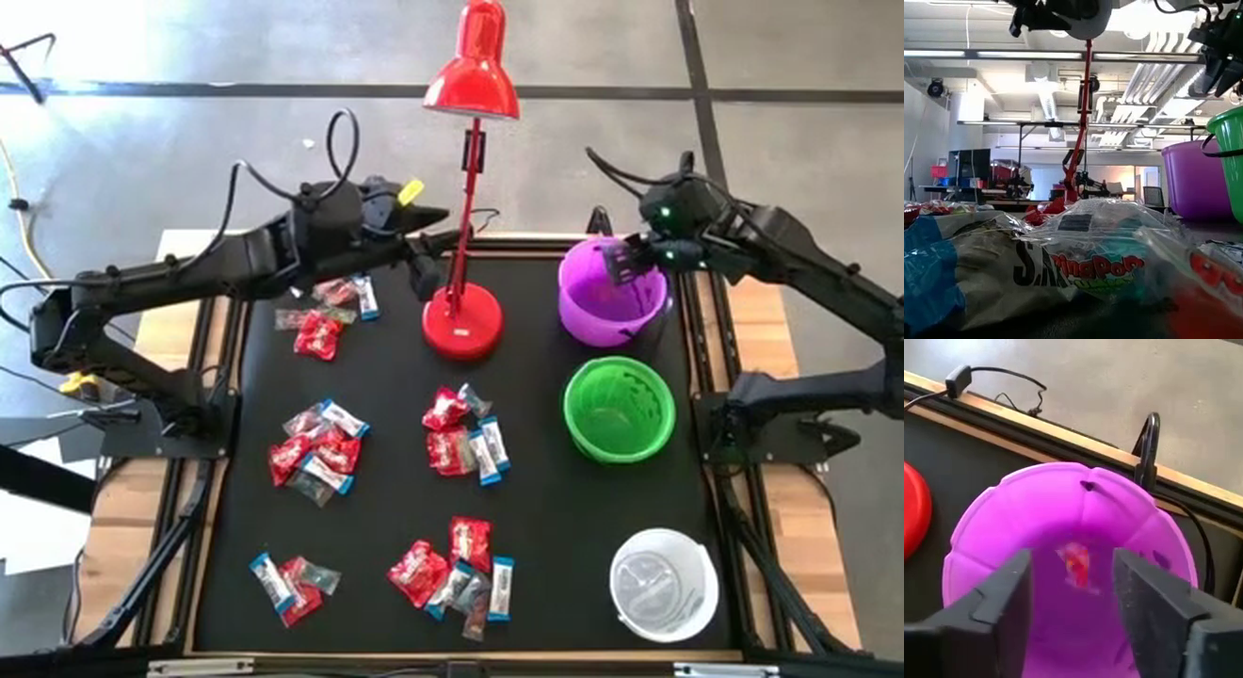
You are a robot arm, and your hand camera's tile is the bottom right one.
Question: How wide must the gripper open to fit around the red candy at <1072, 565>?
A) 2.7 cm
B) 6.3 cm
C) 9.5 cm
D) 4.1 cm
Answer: A

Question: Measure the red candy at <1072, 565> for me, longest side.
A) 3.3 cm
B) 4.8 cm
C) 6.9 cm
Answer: B

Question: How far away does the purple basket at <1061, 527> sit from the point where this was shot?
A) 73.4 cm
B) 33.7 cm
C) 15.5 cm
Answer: B

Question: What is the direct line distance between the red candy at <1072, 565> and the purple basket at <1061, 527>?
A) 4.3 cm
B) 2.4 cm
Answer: A

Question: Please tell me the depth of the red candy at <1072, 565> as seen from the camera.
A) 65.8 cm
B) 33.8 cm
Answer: B

